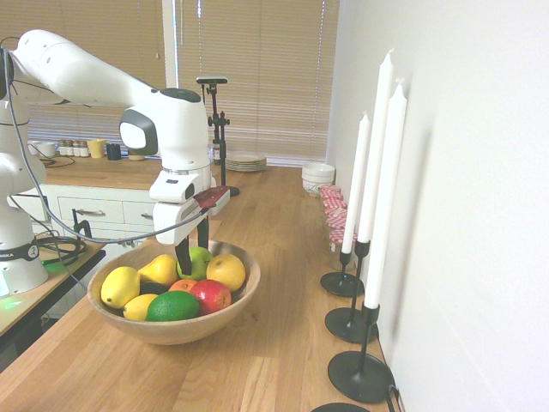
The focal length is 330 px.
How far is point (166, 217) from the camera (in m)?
0.560
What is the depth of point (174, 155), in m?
0.574
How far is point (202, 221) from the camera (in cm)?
70.7
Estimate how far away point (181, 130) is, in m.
0.553
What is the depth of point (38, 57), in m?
0.651
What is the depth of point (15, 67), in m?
0.695
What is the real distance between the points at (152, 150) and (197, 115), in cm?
10.5
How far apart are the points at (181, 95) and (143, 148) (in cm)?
11.8
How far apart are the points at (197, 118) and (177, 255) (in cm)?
26.3
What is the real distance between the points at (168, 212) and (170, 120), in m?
0.152
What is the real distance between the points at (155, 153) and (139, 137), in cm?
3.7
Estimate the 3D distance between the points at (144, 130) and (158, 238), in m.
0.187
